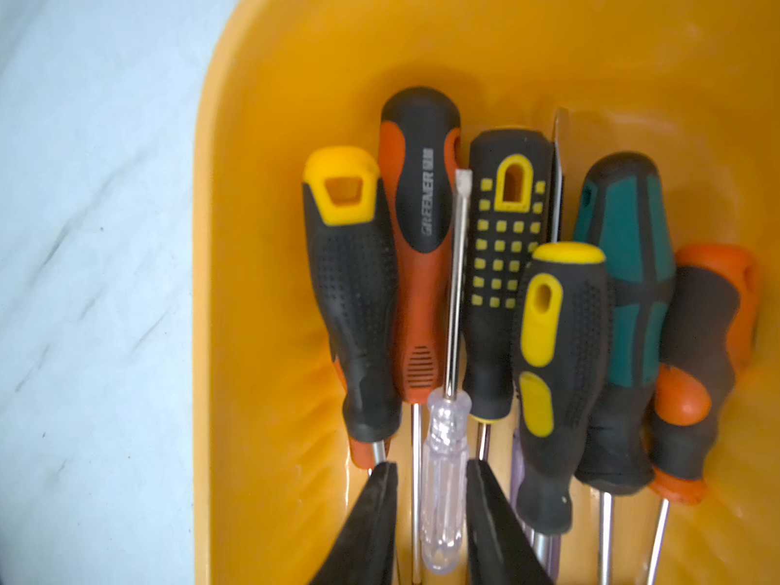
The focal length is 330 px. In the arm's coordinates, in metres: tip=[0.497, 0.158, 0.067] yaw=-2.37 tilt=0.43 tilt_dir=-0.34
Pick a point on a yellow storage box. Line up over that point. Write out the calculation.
Yellow storage box: pixel (736, 126)
Going straight down, the gripper lands at: (444, 445)
Gap right in the picture ~ 0.085 m
Gap up in the picture ~ 0.097 m
Picture right, in the arm's axes = (cos(yaw), sin(yaw)) = (cos(-2.37), sin(-2.37)) = (-0.717, -0.697)
Picture up, in the arm's axes = (-sin(yaw), cos(yaw)) = (0.697, -0.717)
Move = gap right * picture right + gap up * picture up = 0.085 * (-0.717, -0.697) + 0.097 * (0.697, -0.717) = (0.007, -0.129) m
Goal = tip + move = (0.497, 0.158) + (0.007, -0.129) = (0.504, 0.029) m
Distance to move = sqrt(0.007**2 + (-0.129)**2) = 0.129 m
Already lined up (within 0.02 m)? 0.129 >= 0.02, so no
